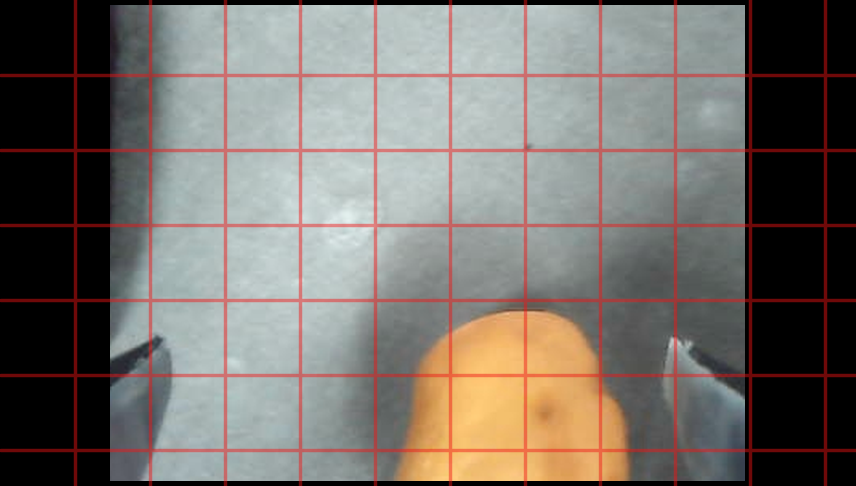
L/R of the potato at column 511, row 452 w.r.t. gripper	Right.
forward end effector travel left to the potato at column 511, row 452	3.6 cm.
